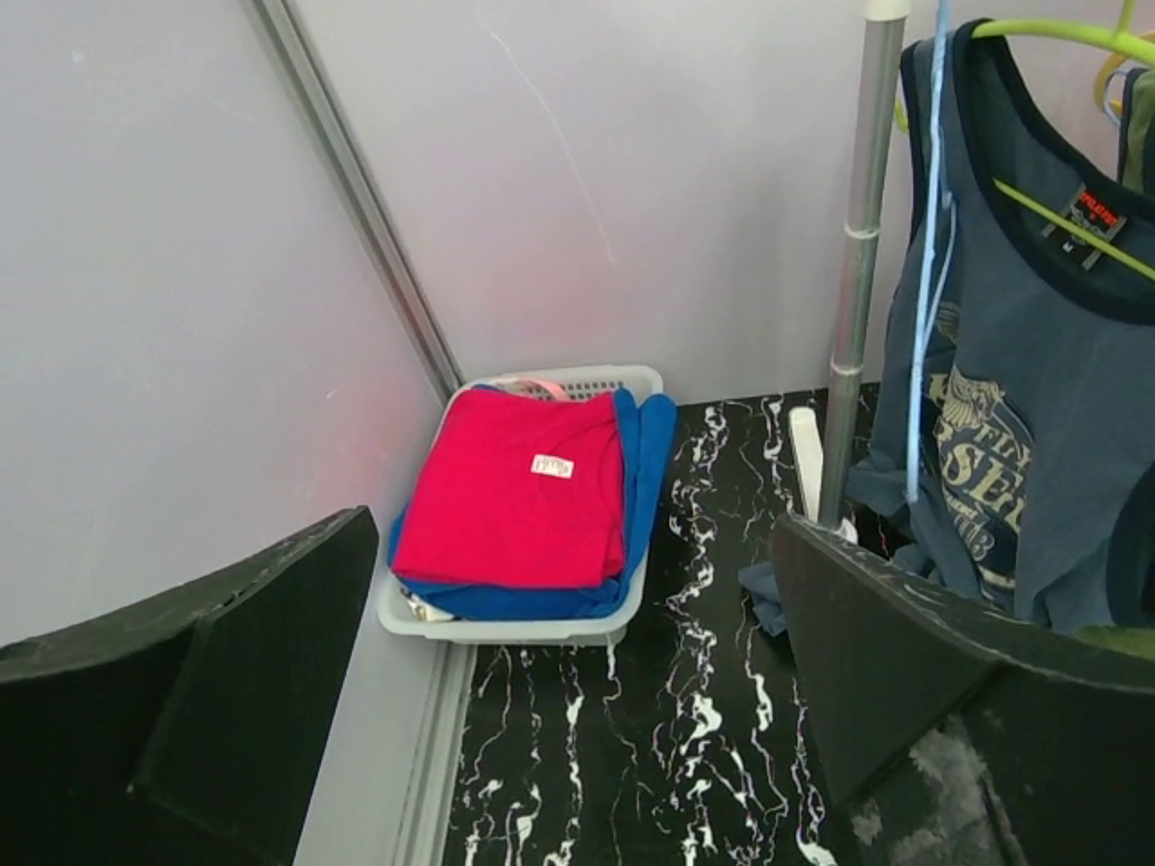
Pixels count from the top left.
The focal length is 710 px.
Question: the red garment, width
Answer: Around 0.212 m.

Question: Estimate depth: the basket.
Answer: Around 0.856 m.

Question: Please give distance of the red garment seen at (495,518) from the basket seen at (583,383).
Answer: Around 0.231 m.

